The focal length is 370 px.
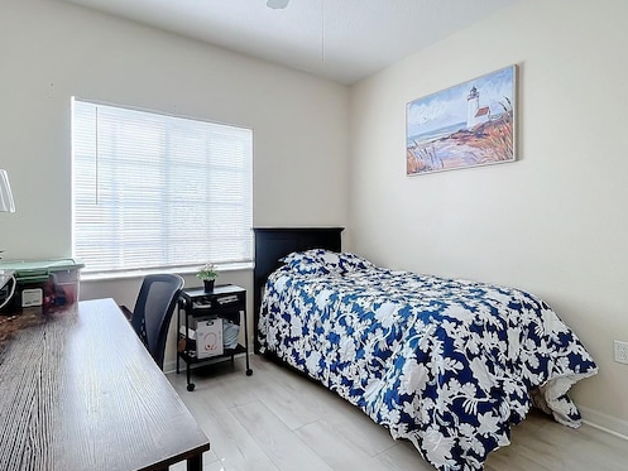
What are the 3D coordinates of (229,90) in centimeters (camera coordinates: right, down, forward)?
(-73, -125, 330)

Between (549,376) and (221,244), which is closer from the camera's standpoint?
(549,376)

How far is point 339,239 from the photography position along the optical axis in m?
3.98

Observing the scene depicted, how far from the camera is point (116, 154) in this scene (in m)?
2.87

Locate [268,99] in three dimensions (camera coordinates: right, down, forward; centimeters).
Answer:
(-41, -125, 351)

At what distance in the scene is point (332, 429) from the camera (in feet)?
6.94

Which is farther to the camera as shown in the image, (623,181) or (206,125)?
(206,125)

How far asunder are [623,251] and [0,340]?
3.02 m

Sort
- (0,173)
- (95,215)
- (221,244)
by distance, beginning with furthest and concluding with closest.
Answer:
(221,244)
(95,215)
(0,173)

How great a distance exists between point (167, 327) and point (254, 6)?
2.24 metres

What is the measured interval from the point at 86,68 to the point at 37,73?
295mm

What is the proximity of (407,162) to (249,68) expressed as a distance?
1639mm

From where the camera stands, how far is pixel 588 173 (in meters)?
2.21

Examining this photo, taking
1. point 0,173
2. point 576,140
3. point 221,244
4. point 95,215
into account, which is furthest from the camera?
point 221,244

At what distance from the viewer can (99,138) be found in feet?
9.17

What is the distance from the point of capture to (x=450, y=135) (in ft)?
9.72

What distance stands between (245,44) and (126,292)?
2.21 metres

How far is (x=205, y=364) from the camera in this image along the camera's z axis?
300 cm

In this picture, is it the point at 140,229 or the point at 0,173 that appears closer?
the point at 0,173

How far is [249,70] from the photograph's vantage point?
3408 mm

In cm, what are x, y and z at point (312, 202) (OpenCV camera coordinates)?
(-1, -33, 380)

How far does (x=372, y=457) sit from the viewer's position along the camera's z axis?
6.08 ft

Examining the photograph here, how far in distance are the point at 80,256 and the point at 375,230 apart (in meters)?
2.53
